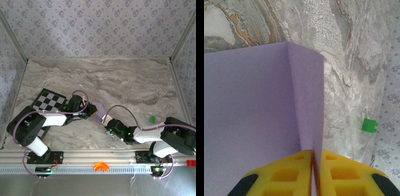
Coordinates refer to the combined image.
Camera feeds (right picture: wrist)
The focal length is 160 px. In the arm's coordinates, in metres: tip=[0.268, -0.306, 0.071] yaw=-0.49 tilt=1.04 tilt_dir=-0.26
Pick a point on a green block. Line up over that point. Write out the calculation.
Green block: at (369, 125)
Going straight down, the gripper lands at: (254, 136)
Gap right in the image ≈ 0.316 m
Gap up in the image ≈ -0.107 m, ignoring height (the point only appears above the landing spot because of the viewpoint)
Image right, in the arm's axes = (cos(yaw), sin(yaw)) = (cos(-0.49), sin(-0.49)) = (0.882, -0.471)
Image up, in the arm's axes = (-sin(yaw), cos(yaw)) = (0.471, 0.882)
Move = gap right × image right + gap up × image up = 0.316 × (0.882, -0.471) + (-0.107) × (0.471, 0.882) = (0.228, -0.243) m
New position = tip + move = (0.268, -0.306) + (0.228, -0.243) = (0.496, -0.549) m
Length of the move = √(0.228² + (-0.243)²) = 0.333 m
Lined up to begin with (within 0.02 m)? 0.333 ≥ 0.02, so no
